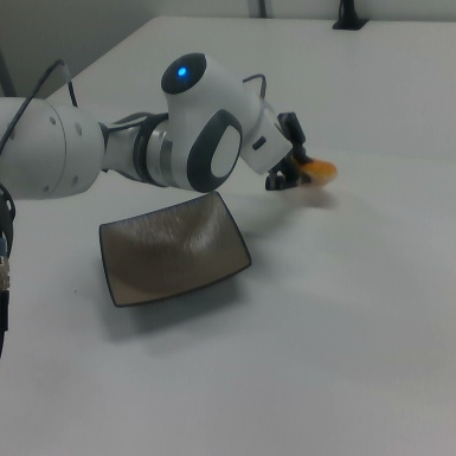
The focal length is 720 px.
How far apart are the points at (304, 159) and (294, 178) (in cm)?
4.8
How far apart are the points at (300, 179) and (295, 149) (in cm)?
5.4
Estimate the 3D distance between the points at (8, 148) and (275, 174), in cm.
51.0
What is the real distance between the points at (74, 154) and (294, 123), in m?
0.49
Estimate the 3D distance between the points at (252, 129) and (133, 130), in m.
0.17
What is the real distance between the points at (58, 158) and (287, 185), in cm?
47.6
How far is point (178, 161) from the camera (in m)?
0.92
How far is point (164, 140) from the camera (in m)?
0.94
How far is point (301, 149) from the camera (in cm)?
115.8
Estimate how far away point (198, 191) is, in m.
0.94
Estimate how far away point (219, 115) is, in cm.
93.3
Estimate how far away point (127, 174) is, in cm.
100.5
